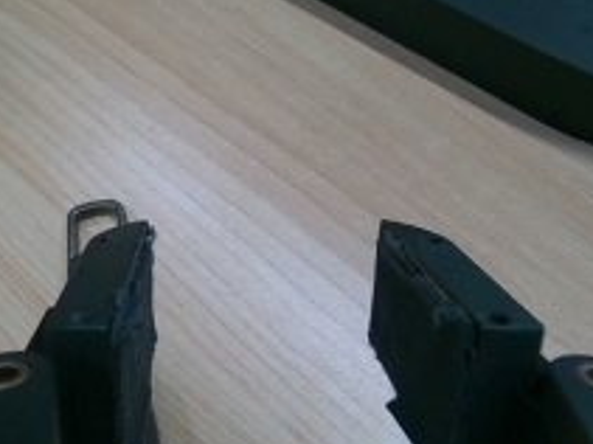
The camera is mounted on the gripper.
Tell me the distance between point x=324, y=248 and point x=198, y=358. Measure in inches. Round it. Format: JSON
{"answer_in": 2}
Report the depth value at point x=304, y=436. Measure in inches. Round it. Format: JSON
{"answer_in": 7}
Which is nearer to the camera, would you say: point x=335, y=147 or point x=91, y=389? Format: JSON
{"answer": "point x=91, y=389"}
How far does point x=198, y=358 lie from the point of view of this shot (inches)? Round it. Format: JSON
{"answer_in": 8}
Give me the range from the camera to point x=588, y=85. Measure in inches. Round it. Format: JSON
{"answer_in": 9}
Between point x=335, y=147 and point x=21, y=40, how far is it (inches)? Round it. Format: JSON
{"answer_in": 6}
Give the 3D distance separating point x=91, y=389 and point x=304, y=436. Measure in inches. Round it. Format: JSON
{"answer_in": 5}
